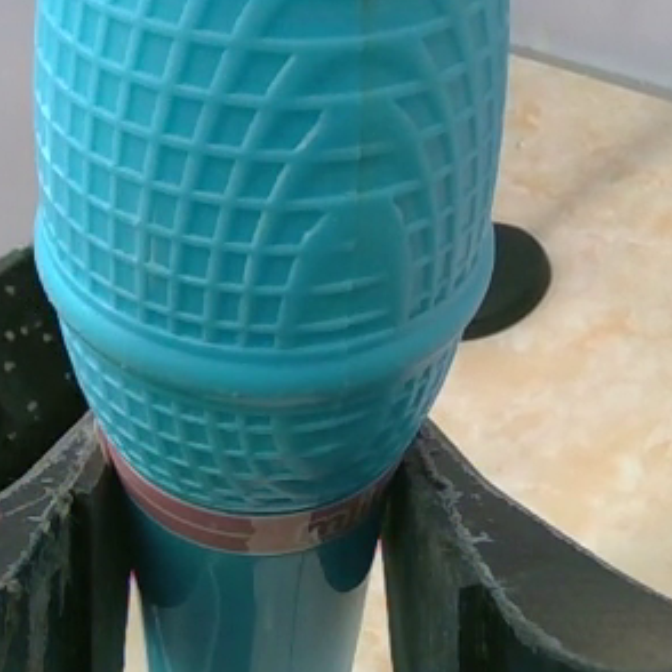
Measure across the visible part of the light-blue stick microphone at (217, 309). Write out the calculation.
True size ≈ 3.8 cm
Edge pixels: (58, 309), (476, 309)
Size in the image = 476 - 58 = 418 px
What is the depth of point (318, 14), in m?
0.07
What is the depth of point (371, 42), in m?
0.07
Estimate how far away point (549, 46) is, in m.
0.93
